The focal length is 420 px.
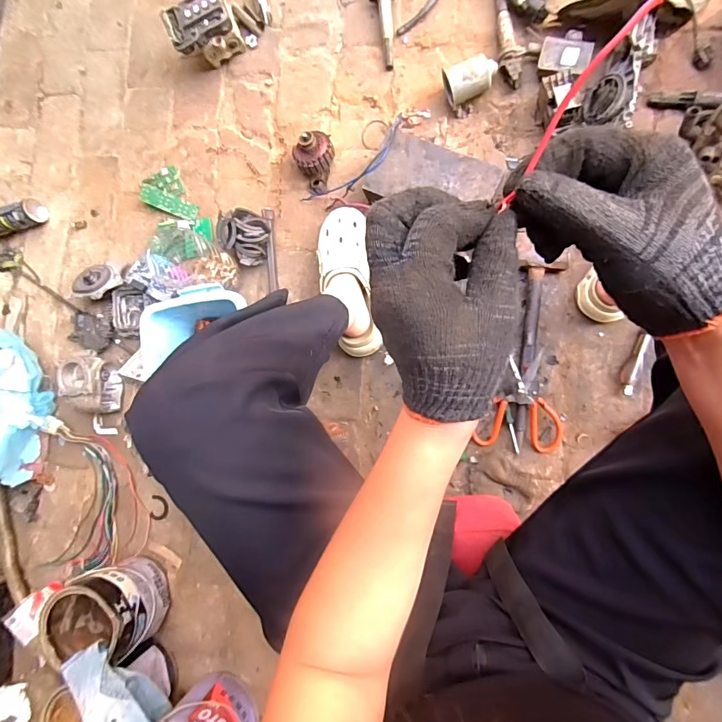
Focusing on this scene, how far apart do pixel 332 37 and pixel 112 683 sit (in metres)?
1.233

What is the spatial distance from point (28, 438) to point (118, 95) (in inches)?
29.51

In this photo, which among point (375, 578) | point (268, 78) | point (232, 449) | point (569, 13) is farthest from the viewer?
point (268, 78)

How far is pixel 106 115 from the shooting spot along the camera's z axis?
3.111 ft

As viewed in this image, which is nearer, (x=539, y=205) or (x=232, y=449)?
(x=539, y=205)

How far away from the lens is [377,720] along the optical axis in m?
0.276

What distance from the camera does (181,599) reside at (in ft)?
2.923

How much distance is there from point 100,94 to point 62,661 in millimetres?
1131

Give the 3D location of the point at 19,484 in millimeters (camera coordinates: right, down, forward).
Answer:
(-711, 260, 921)

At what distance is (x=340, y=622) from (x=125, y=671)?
74.1cm

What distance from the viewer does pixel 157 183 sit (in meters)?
0.904

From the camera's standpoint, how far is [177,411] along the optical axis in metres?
0.369

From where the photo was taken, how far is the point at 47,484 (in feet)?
3.193

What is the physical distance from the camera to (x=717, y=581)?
0.312m

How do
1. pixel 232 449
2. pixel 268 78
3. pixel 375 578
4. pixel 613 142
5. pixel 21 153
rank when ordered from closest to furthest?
pixel 613 142 < pixel 375 578 < pixel 232 449 < pixel 268 78 < pixel 21 153

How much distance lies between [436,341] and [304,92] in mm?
827

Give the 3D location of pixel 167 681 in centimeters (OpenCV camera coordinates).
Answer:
(-38.2, 64.1, 85.1)

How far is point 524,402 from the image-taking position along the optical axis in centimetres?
72.4

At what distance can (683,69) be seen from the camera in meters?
0.687

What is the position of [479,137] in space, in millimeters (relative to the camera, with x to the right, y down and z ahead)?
(222, -413, 778)

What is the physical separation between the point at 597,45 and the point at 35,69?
116.2cm

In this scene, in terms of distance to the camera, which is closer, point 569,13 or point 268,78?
point 569,13

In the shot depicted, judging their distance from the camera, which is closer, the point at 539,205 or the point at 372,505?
the point at 539,205
